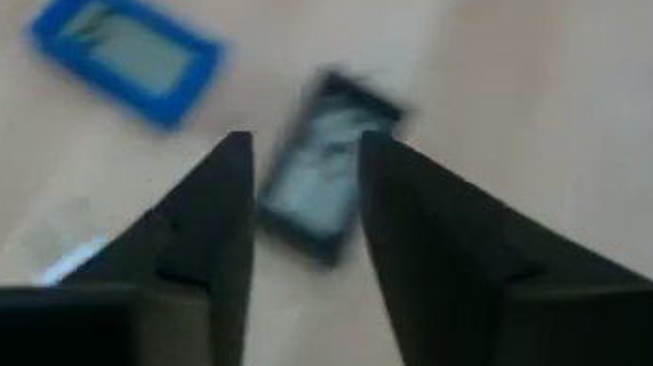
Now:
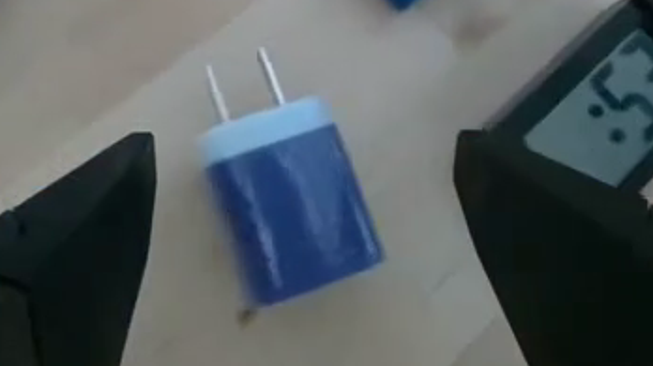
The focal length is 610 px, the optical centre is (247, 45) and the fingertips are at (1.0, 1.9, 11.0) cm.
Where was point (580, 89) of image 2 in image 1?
[298, 152]
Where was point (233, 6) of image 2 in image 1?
[45, 170]
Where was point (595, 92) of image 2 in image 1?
[308, 152]
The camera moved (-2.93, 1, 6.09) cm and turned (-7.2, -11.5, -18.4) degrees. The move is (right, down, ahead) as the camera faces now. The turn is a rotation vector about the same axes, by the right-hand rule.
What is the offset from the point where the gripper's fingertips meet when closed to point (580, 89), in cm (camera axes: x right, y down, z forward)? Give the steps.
In image 1: (298, 152)
Lens distortion: small
Without the rotation = (298, 152) rotated by (7.2, 11.5, 18.4) degrees = (396, 108)
Shift in x = 396 − 580 = -184 px
Pixels from centre = 396 − 247 = 149 px
Depth = (focal length × move right − pixels from centre × move ahead) / shift = (610 × (-2.93) − 149 × 6.09) / (-184) = (-1787.3 − 907.41) / (-184) = -2694.71 / (-184) = 14.6 cm
Right of the camera = (x − centre x) × depth / focal length = (580 − 247) × 14.6 / 610 = 8.0 cm
Down from the camera = (y − centre y) × depth / focal length = (89 − 45) × 14.6 / 610 = 1.1 cm
From the fingertips = (right, down, depth) − fingertips = (8.0, 1.1, 14.6) − (1.0, 1.9, 11.0) = (7.0, -0.8, 3.6) cm
Between the fingers? no
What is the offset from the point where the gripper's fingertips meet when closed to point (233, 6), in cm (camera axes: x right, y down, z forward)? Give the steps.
In image 1: (45, 170)
Lens distortion: small
Without the rotation = (45, 170) rotated by (7.2, 11.5, 18.4) degrees = (159, 42)
Shift in x = 159 − 233 = -74 px
Pixels from centre = 159 − 247 = -88 px
Depth = (focal length × move right − pixels from centre × move ahead) / shift = (610 × (-2.93) − (-88) × 6.09) / (-74) = (-1787.3 − (-535.92)) / (-74) = -1251.38 / (-74) = 16.9 cm
Right of the camera = (x − centre x) × depth / focal length = (233 − 247) × 16.9 / 610 = -0.4 cm
Down from the camera = (y − centre y) × depth / focal length = (6 − 45) × 16.9 / 610 = -1.1 cm
From the fingertips = (right, down, depth) − fingertips = (-0.4, -1.1, 16.9) − (1.0, 1.9, 11.0) = (-1.4, -3.0, 5.9) cm
Between the fingers? no
